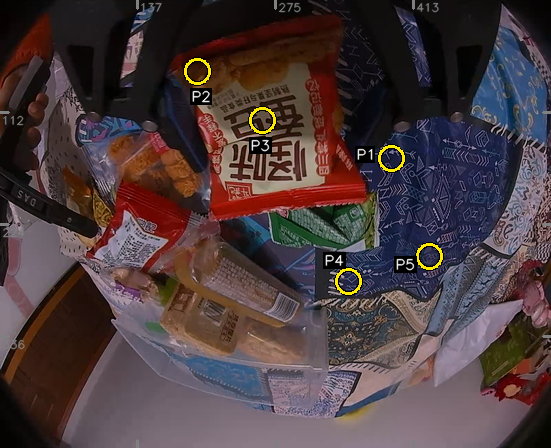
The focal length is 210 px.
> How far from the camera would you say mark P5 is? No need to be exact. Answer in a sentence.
The camera's distance to mark P5 comes out to 143 mm.
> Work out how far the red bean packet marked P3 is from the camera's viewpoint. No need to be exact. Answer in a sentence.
The photo places the red bean packet marked P3 at a depth of 77 mm.
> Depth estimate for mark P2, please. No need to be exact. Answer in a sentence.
Mark P2 lies at roughly 64 mm from the camera.
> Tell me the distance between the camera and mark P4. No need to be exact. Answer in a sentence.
The photo places mark P4 at a depth of 176 mm.
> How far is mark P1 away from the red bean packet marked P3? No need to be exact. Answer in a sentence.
The distance from mark P1 to the red bean packet marked P3 is 89 mm.
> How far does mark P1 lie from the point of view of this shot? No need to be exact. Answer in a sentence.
The range from the camera to mark P1 is 117 mm.
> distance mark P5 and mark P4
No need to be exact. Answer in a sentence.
The vector from mark P5 to mark P4 has a length of 77 mm.
